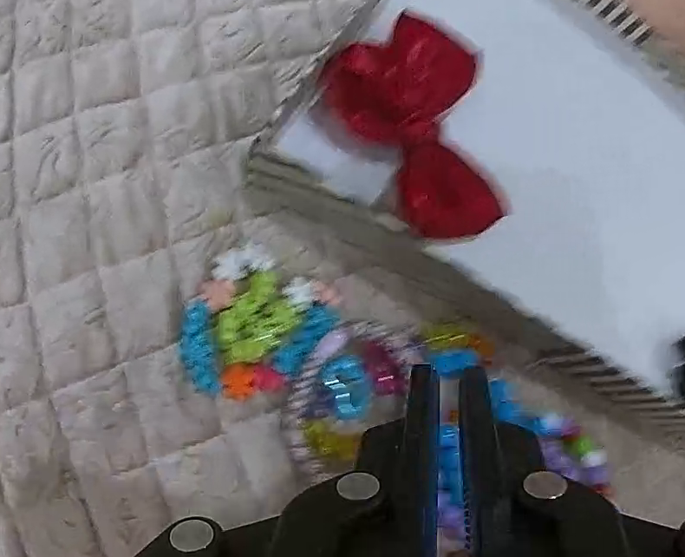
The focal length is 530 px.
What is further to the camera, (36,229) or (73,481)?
(36,229)

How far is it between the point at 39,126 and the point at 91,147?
0.028 m

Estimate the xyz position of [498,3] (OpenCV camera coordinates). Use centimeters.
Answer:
(8.9, -16.7, 28.5)

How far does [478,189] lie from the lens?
8.92 inches

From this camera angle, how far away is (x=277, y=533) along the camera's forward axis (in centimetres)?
7.2

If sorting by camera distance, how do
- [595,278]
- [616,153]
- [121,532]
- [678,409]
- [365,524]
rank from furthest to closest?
[616,153] > [595,278] > [678,409] > [121,532] > [365,524]

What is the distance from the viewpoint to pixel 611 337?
24.5cm

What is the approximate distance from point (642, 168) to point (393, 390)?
8.34 inches

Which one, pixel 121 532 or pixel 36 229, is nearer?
pixel 121 532

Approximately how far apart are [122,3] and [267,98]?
93 mm

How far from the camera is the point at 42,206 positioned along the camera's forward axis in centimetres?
18.9

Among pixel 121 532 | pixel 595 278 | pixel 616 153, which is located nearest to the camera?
pixel 121 532

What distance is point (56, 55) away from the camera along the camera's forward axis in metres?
0.206

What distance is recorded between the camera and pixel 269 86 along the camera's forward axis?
23.2 cm

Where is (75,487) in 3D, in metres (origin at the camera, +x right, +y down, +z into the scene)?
(-0.098, 0.073, 0.164)

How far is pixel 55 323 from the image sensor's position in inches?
7.04

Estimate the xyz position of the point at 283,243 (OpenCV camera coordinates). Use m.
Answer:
(-0.024, -0.014, 0.214)

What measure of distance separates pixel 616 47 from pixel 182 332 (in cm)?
31.2

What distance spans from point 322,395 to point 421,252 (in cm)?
6.5

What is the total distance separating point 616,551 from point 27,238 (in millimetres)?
210

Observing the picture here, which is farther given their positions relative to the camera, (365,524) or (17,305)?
(17,305)

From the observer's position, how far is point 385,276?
8.71 inches

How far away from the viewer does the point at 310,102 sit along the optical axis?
227mm
